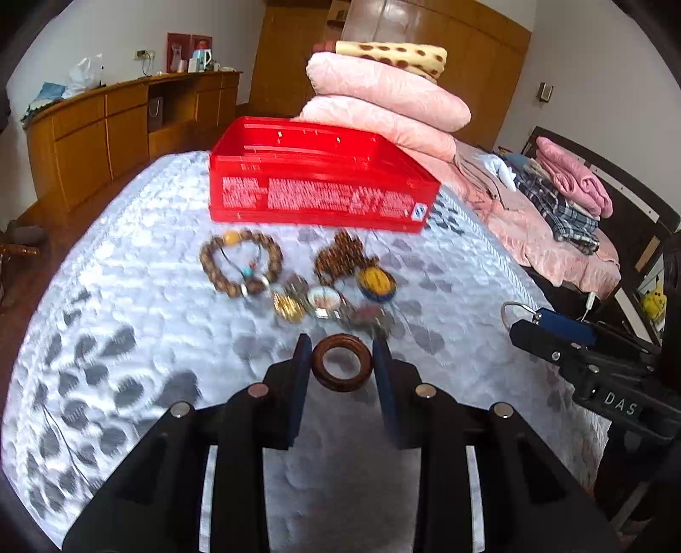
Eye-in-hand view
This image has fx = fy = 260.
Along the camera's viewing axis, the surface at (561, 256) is 82.9 cm out.
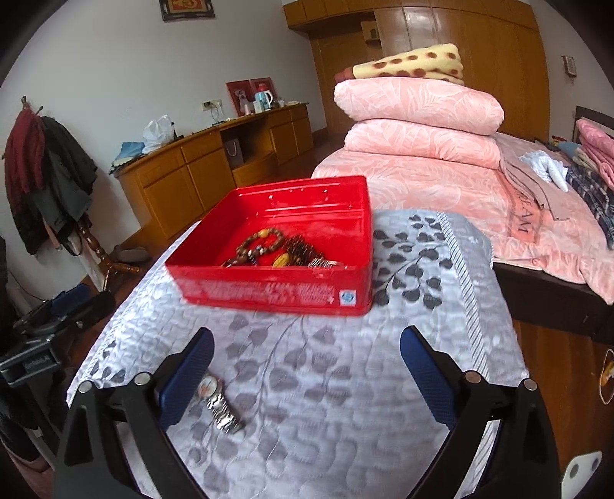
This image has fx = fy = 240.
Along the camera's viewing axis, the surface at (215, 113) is 192.8 cm out.
